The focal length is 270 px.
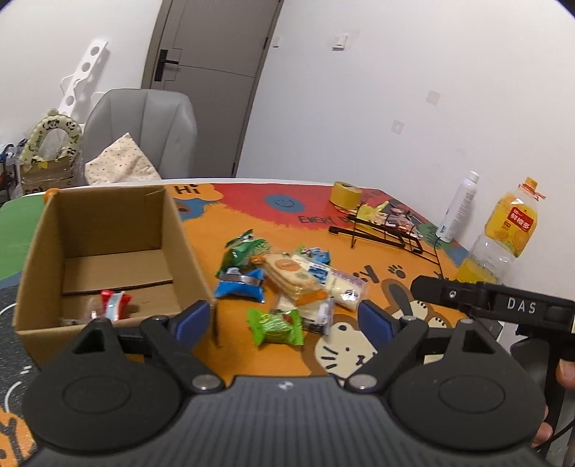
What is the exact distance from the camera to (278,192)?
2.182ft

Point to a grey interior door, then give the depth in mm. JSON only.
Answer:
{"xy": [212, 72], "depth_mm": 1638}

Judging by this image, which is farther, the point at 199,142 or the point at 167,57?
the point at 199,142

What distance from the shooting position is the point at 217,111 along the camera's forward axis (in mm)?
1853

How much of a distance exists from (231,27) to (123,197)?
191.7 cm

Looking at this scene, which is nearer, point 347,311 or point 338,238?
point 347,311

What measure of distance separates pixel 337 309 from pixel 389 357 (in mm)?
302

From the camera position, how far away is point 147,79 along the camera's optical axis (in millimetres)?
1422

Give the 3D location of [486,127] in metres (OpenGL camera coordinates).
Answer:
(0.673, 0.376, -0.647)

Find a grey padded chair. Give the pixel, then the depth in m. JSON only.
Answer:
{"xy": [144, 126], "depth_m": 0.916}

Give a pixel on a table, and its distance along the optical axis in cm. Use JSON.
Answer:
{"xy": [316, 202], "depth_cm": 67.7}

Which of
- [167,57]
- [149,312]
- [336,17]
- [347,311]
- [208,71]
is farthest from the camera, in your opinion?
[208,71]

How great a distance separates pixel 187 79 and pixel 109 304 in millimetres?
1892

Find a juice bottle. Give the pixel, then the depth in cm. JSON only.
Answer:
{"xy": [510, 223], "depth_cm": 40.2}

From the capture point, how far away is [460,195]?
0.67 meters

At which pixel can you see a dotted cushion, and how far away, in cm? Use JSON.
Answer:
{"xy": [120, 162], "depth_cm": 85.1}

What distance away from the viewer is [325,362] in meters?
0.28

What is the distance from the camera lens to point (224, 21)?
1.41 meters

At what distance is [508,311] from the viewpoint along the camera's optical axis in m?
0.12

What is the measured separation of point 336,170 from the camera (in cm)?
128.1

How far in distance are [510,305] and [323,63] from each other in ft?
5.03

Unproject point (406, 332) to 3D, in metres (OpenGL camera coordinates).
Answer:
(0.044, -0.033, -0.086)
